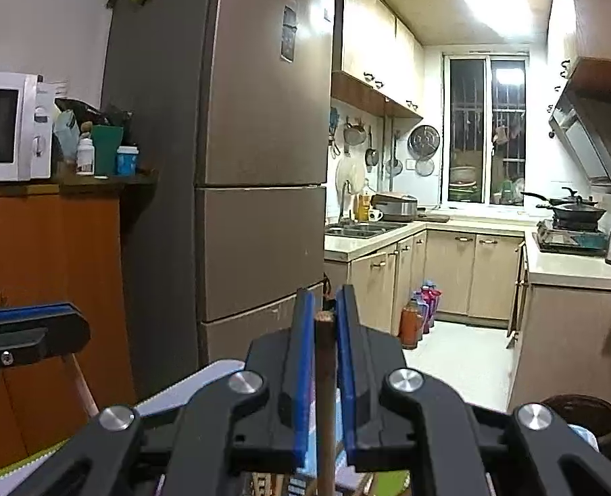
Estimate the camera's range to the surface at (55, 390).
3.0 ft

Estimate the camera's range to the surface at (437, 128).
11.1 ft

Estimate the camera's range to the chopstick at (325, 463).
0.5 ft

